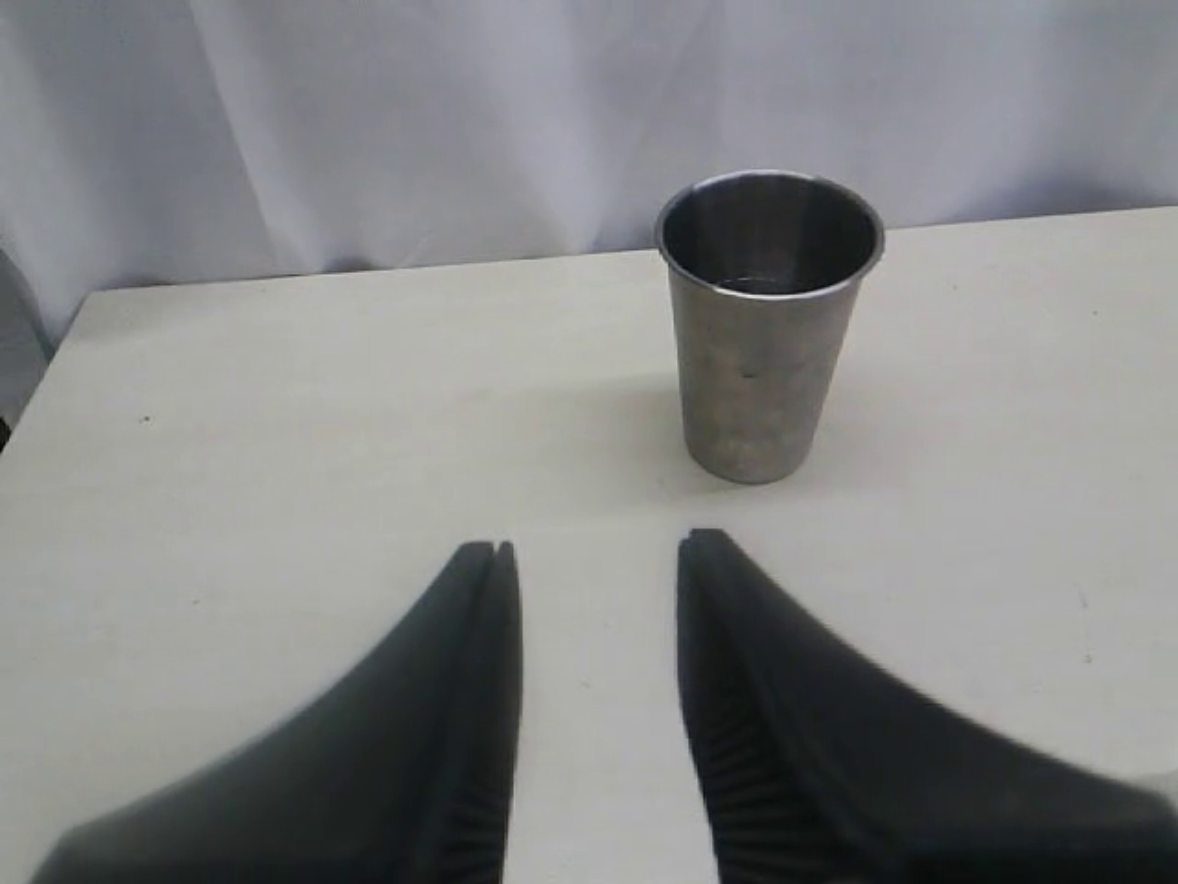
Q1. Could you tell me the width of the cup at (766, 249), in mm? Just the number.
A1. 74

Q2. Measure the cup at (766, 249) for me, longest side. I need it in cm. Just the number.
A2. 14

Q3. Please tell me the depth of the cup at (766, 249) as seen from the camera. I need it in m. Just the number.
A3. 0.41

